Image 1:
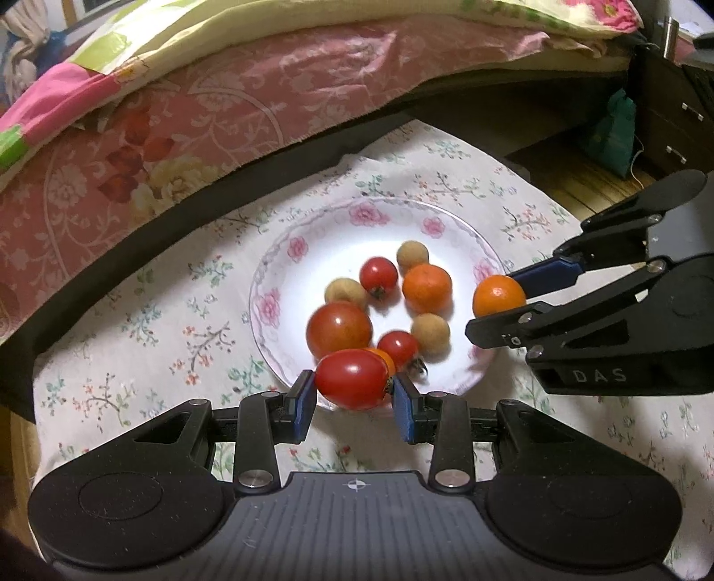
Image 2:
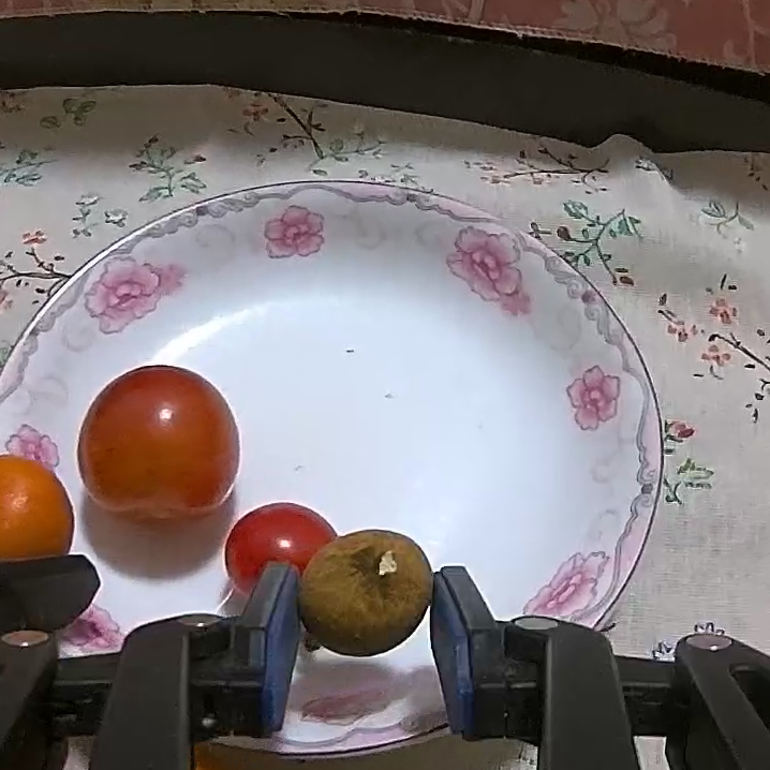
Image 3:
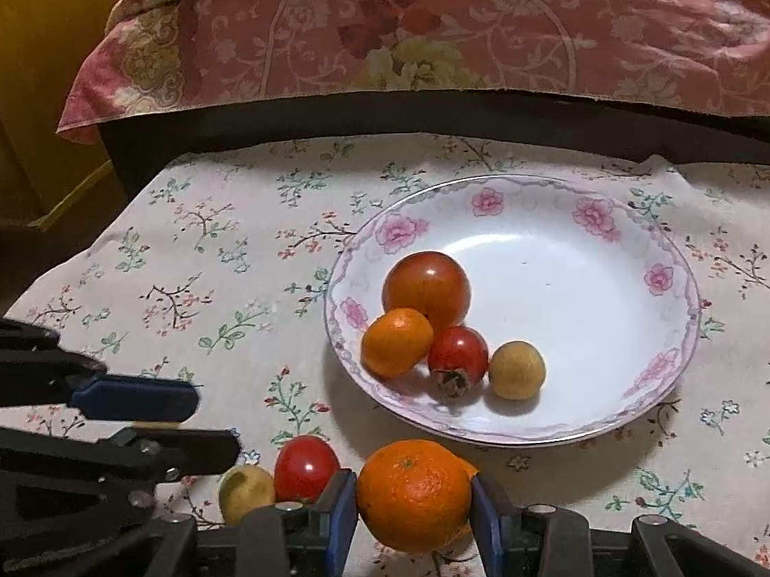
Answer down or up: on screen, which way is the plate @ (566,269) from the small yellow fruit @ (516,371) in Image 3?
Up.
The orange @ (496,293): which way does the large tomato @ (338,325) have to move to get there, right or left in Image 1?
Right.
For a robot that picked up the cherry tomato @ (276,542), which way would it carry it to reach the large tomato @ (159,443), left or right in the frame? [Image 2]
Left.
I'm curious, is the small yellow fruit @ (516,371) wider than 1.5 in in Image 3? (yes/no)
No.
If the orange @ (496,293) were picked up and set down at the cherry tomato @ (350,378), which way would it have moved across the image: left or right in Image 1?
Left.
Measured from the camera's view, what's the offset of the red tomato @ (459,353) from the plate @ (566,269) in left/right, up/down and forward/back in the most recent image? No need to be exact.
Left by 3 in, down by 2 in, back by 2 in.
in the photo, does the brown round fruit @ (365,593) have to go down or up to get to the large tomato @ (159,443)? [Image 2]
Up.
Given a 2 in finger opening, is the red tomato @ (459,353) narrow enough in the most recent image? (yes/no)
Yes.
